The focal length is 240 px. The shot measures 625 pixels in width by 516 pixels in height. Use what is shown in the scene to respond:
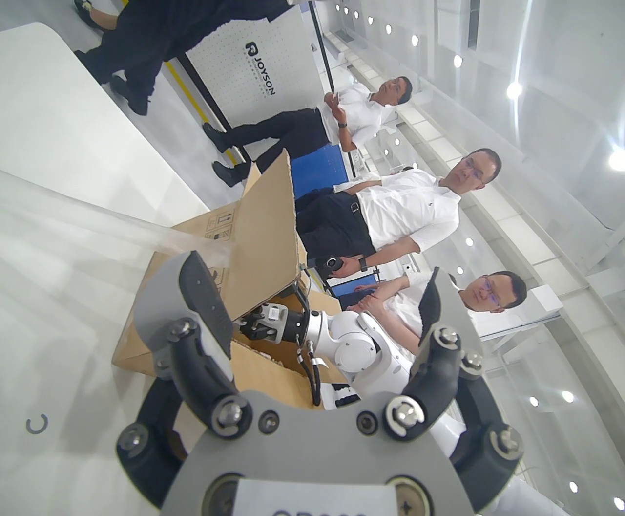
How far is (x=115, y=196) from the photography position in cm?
34.4

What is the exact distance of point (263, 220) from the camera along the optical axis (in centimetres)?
28.7

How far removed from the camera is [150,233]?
0.237 metres

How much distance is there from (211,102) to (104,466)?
243.8cm

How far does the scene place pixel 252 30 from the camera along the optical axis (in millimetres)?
1621

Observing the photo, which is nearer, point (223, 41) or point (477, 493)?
point (477, 493)

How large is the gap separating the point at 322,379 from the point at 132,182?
51.7cm

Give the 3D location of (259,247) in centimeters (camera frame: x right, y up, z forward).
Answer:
(-6.4, 1.3, 26.5)

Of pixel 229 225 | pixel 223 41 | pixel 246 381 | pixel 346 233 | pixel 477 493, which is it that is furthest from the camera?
pixel 223 41

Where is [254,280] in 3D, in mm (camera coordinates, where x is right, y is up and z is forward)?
(-64, -22, 241)

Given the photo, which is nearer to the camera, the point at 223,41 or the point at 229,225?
the point at 229,225

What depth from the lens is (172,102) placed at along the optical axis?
1642 mm

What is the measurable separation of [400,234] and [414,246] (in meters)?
0.098

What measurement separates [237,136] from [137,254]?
205.3cm

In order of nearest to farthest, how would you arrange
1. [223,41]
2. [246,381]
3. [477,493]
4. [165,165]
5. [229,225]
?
[477,493]
[246,381]
[229,225]
[165,165]
[223,41]

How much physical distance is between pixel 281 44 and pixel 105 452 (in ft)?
7.880

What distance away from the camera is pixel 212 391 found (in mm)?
66

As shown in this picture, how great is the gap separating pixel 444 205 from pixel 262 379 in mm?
1303

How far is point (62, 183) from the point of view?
0.272 m

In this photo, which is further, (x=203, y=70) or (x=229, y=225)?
(x=203, y=70)

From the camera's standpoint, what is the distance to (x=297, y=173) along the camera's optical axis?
2.575 meters

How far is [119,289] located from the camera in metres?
0.311

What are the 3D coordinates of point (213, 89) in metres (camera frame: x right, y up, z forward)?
(-0.864, 1.414, 1.880)
